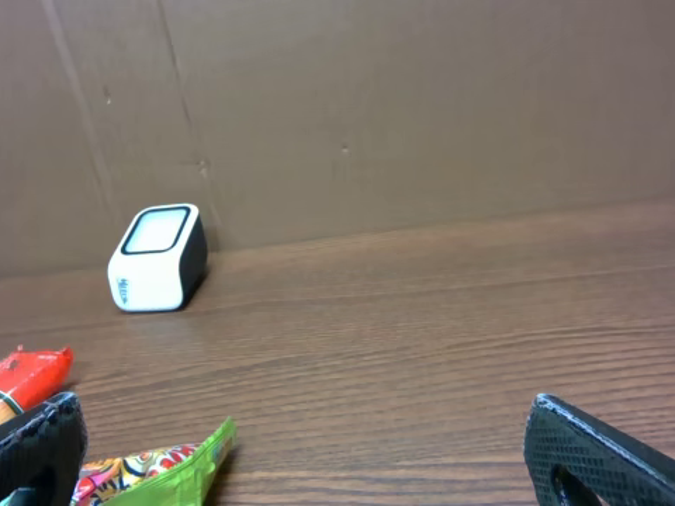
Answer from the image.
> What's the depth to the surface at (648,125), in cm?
The camera is 58.3 cm from the surface at (648,125).
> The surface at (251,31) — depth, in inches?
Approximately 21.0 in.
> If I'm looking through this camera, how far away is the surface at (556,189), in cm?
It's 61.4 cm away.
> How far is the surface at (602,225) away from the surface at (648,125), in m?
Close to 0.140 m.
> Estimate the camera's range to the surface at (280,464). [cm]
30.7 cm.
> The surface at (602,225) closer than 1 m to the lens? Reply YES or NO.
YES
